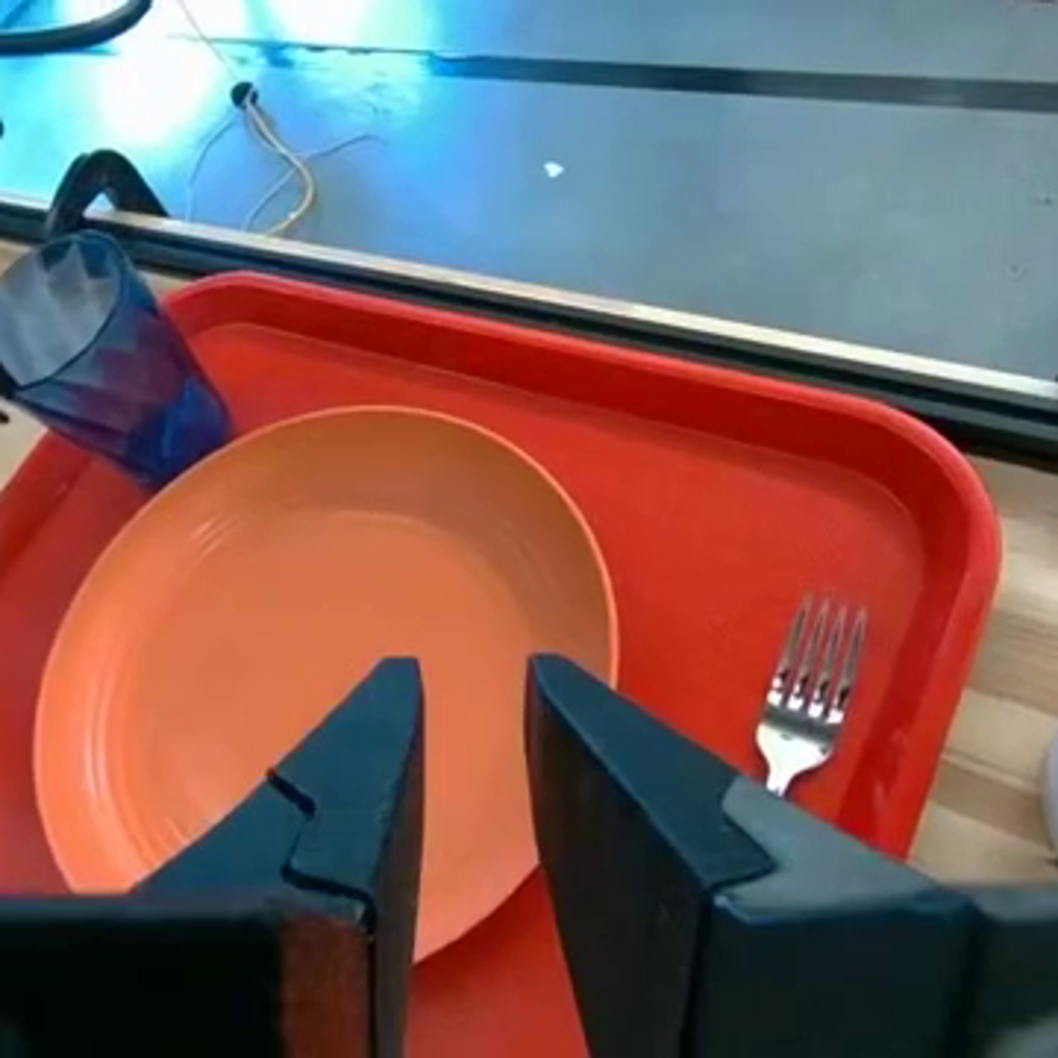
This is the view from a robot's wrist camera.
the small faceted tumbler, width -> 8 centimetres
Estimate the distance from the camera to the small faceted tumbler. -> 41 centimetres
